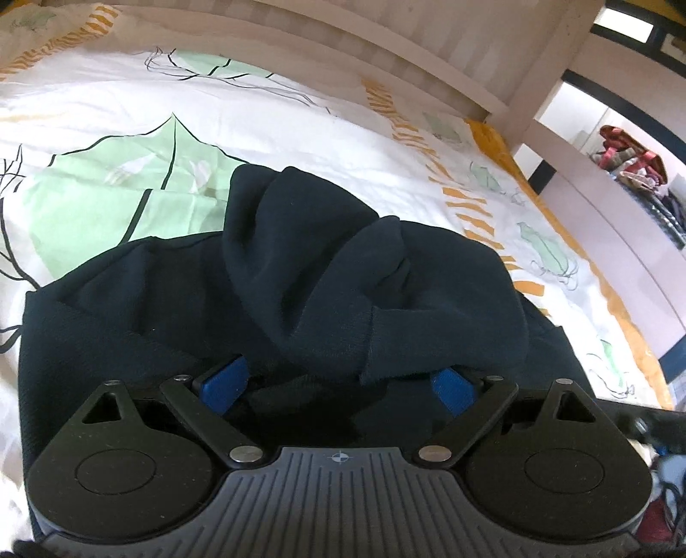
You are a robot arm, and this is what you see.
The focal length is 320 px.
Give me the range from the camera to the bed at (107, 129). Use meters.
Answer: roughly 0.229 m
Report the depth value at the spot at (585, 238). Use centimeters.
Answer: roughly 72.6 cm
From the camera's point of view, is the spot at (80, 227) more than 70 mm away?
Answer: yes
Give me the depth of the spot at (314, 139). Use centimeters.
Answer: roughly 37.8 cm
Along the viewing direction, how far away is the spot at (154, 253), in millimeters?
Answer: roughly 157 mm
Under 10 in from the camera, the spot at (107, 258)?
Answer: yes
